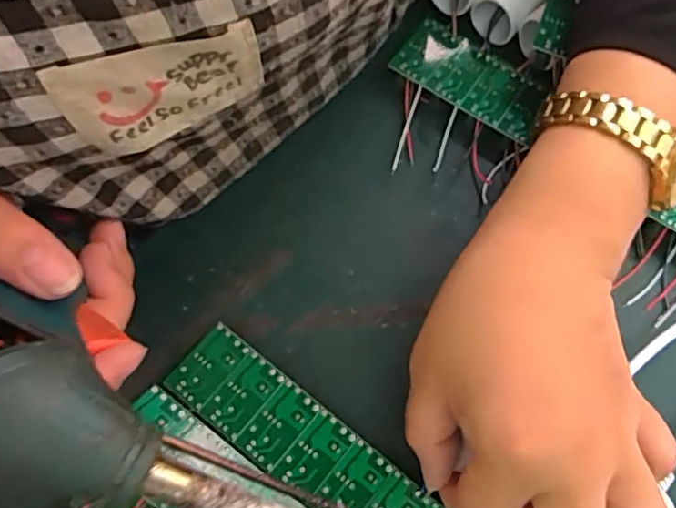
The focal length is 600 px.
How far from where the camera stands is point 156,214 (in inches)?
10.49

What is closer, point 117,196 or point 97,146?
point 97,146

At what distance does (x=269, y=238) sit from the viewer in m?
0.29

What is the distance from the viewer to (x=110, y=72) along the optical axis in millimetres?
181

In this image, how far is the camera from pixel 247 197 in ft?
0.98

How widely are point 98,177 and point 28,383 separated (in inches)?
3.71

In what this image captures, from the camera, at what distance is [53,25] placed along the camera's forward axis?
171mm

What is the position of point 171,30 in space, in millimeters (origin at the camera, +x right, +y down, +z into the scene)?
(-45, -62, 178)

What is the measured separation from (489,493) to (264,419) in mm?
104

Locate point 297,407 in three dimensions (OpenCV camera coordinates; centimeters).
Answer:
(-1.7, 6.6, 25.5)

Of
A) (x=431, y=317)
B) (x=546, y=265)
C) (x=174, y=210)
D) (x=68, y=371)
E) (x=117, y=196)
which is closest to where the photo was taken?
(x=68, y=371)

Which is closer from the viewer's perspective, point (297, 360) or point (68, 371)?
point (68, 371)

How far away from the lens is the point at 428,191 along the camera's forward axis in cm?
29.5

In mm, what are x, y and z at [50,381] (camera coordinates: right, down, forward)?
(-76, 35, 167)

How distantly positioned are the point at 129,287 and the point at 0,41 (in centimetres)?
10.2

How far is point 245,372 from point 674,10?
215mm

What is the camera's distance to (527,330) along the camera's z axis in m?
0.19

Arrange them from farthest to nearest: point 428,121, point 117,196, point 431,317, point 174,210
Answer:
point 428,121
point 174,210
point 117,196
point 431,317

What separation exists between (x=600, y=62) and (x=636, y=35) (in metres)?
0.01

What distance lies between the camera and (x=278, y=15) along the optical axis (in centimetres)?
18.5

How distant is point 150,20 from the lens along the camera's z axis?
175 mm

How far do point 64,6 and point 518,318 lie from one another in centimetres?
15.4

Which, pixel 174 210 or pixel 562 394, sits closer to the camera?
pixel 562 394
